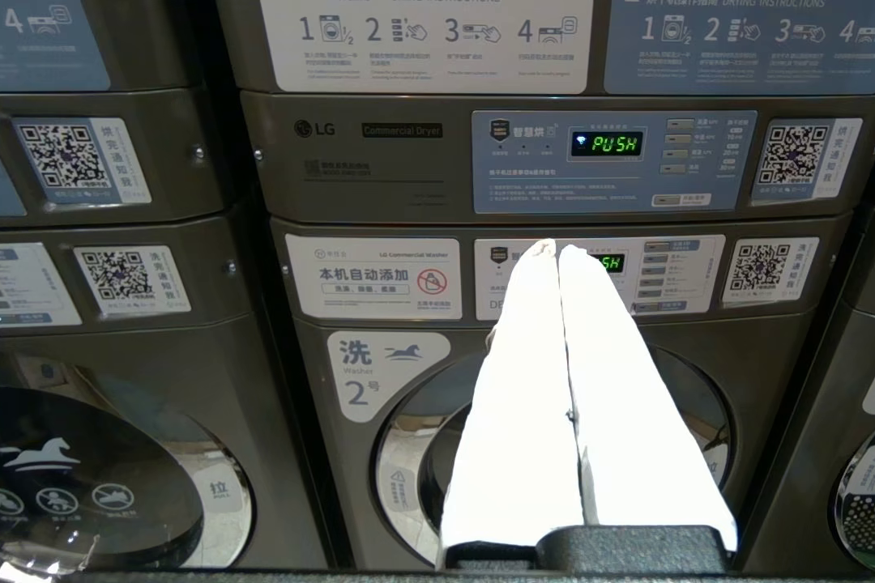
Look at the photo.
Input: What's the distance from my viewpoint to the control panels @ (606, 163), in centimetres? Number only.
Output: 53.5
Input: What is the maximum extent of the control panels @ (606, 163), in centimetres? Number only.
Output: 28.3
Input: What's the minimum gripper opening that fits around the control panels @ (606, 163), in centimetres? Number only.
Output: 10.3
